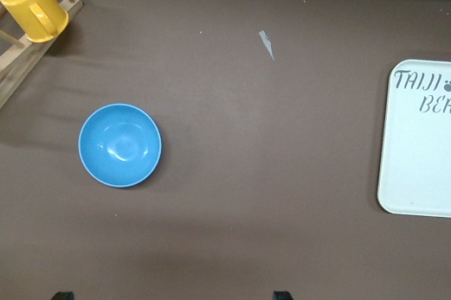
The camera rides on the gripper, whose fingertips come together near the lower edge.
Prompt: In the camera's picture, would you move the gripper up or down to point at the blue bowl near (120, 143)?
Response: up

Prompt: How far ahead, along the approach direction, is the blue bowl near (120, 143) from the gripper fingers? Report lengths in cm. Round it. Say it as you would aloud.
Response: forty-two centimetres

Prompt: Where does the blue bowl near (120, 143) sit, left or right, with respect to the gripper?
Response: left

